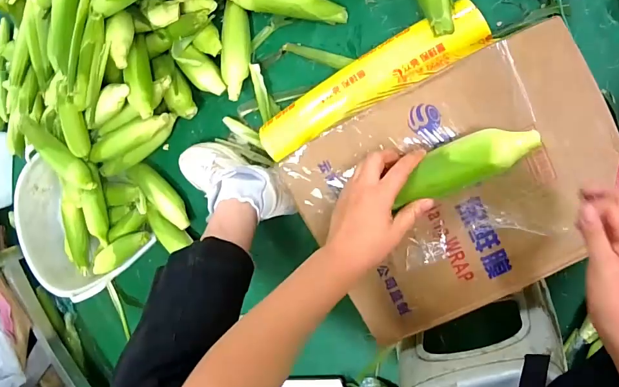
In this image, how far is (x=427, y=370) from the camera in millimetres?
472

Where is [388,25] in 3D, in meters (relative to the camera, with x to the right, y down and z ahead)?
(0.133, -0.309, 0.666)

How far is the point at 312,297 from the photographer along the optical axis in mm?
403

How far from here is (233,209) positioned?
0.65 m

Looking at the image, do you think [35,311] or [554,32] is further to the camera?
[35,311]

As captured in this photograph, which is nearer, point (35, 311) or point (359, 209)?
point (359, 209)

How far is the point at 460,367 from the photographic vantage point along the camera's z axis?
444 millimetres

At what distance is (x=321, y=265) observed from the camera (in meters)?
0.42

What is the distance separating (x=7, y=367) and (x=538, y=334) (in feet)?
4.86

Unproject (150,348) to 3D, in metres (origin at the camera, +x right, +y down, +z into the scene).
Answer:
(-0.207, 0.188, 0.448)

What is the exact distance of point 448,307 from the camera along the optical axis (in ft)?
1.63

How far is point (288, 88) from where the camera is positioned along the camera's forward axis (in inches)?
29.10

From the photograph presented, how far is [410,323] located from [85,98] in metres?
0.69

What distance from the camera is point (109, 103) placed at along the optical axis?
0.68m

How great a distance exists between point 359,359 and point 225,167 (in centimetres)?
46.7

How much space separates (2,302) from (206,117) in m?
0.88

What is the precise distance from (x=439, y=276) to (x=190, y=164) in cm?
51.6

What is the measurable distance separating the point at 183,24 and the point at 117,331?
0.82 m

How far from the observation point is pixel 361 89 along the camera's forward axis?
1.993 feet

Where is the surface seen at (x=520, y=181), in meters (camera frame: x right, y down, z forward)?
(0.257, -0.020, 0.439)
